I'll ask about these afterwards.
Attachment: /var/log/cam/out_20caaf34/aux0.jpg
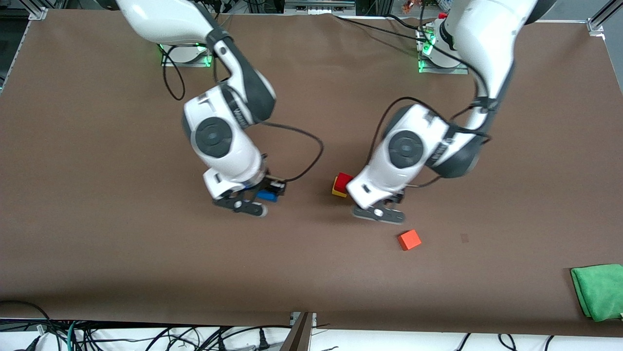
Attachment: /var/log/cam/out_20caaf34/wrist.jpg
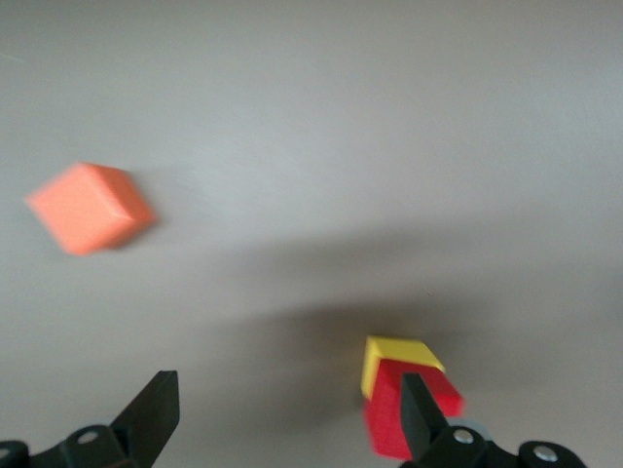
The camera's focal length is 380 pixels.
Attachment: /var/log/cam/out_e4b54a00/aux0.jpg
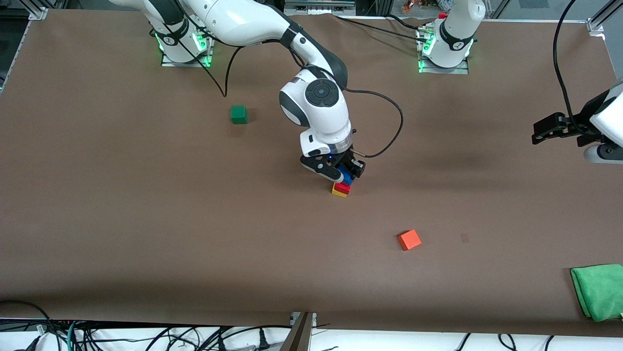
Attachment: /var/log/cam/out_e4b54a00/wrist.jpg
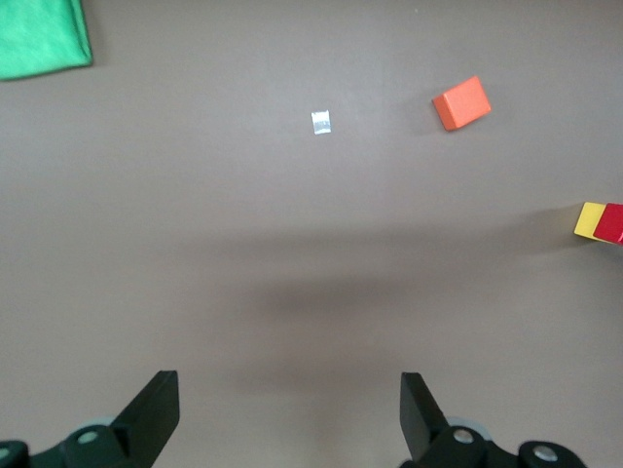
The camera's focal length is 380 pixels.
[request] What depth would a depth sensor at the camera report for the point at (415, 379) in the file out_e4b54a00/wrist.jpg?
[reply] 14.2 centimeters.
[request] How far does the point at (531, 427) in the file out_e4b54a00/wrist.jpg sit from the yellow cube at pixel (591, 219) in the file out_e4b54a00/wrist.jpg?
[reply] It's about 36.5 centimeters.
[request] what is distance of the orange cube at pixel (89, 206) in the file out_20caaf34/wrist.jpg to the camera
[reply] Close to 26.5 centimeters.
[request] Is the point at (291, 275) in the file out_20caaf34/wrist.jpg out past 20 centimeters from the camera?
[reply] Yes.
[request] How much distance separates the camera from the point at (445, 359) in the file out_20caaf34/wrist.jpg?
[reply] Its depth is about 34.2 centimeters.
